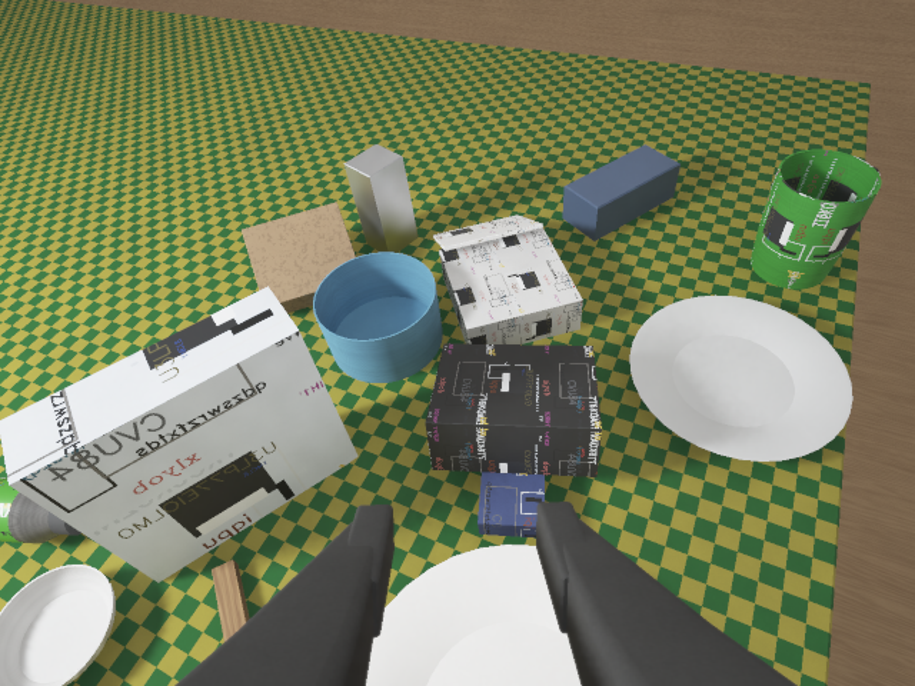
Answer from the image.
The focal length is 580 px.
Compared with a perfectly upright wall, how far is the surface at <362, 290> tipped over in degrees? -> about 1°
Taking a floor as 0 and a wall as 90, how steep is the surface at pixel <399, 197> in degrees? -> about 90°
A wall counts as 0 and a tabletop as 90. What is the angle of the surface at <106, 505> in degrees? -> about 0°
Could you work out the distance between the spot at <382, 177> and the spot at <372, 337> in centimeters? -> about 15.2 cm
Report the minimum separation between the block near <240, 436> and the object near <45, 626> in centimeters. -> about 2.1 cm
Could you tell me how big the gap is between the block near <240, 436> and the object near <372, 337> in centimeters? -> about 4.1 cm
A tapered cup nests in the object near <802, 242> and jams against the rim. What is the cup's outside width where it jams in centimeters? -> about 7.2 cm
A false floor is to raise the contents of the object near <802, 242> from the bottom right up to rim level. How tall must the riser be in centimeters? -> about 9.3 cm
